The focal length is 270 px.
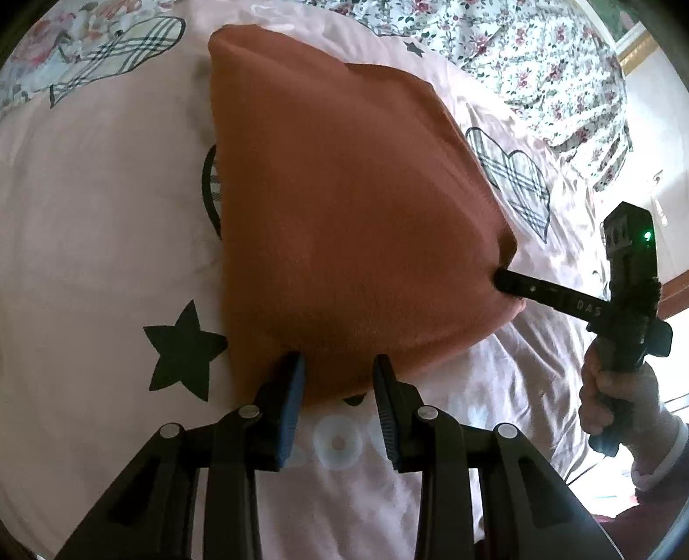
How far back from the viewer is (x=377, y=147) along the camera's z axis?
0.526 feet

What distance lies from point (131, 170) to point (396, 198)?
0.171m

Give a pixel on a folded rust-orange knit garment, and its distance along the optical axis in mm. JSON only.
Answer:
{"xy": [343, 207], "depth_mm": 138}

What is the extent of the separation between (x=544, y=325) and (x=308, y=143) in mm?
299

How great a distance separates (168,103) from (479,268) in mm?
273

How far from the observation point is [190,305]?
0.386ft

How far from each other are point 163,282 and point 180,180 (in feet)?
0.222

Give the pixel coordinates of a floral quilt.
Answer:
(519, 53)

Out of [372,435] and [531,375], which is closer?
[372,435]

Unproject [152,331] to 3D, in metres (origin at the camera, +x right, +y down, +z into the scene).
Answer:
(-0.092, 0.024, 0.105)

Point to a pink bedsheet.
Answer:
(89,224)

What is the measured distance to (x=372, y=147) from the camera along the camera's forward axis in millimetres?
159

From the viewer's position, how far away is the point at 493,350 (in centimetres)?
19.7

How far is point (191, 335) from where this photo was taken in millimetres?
113

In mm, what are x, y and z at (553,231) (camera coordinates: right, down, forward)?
(346, -83, 345)

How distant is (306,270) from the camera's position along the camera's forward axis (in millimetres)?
119

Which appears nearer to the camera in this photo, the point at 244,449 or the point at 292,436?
the point at 244,449

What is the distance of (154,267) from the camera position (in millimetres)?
115

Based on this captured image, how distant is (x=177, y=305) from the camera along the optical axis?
11.5cm

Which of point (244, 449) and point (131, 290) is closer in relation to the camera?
point (244, 449)
